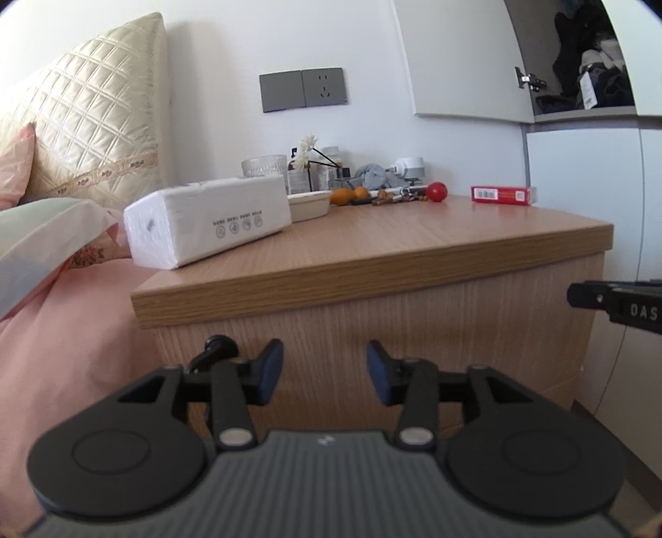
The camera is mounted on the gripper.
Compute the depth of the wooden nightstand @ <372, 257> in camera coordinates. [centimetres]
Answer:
Roughly 17.2 cm from the viewpoint.
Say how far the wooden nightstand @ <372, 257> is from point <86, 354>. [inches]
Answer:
Somewhere around 9.6 in.
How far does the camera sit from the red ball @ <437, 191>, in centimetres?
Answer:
40.0 cm or so.
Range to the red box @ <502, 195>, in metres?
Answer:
It's roughly 0.336 m from the lens.
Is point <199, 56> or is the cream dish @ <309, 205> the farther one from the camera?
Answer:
My answer is point <199, 56>.
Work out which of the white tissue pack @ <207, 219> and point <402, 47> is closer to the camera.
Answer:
The white tissue pack @ <207, 219> sits closer.
